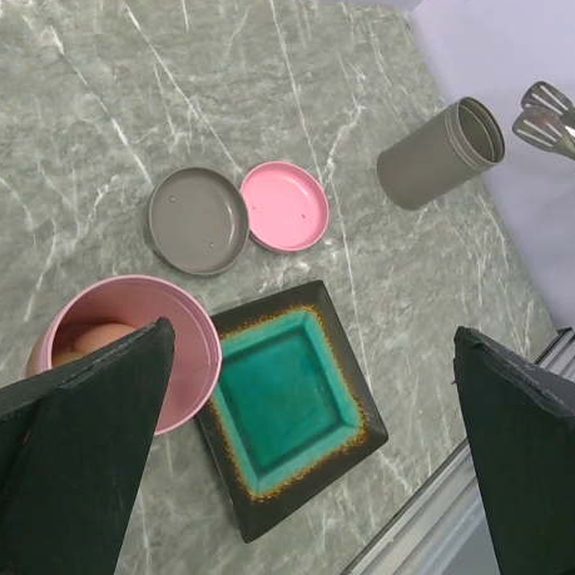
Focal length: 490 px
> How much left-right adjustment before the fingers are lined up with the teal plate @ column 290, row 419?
It comes to 4.0 centimetres left.
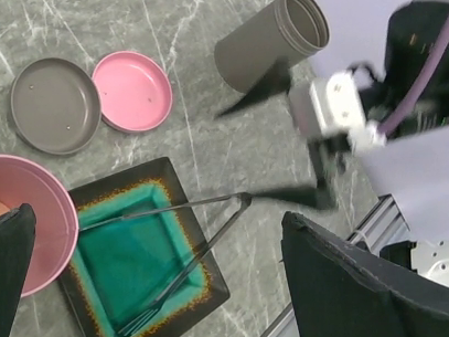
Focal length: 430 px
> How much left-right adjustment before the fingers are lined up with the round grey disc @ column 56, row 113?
It comes to 14.0 centimetres left.
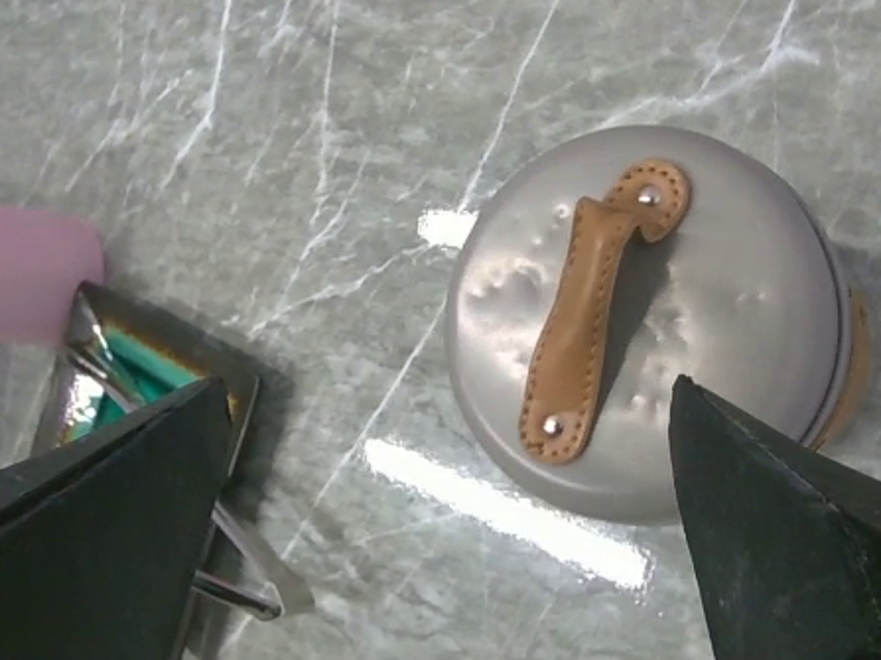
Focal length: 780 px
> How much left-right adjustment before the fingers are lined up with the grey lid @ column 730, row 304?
It comes to 6.8 centimetres right.
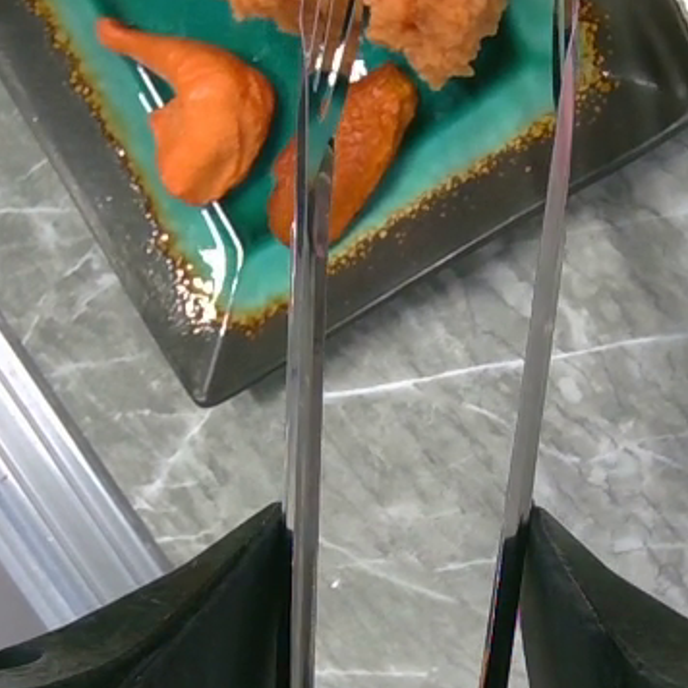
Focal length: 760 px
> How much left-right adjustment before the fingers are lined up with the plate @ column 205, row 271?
It comes to 8.0 centimetres left.
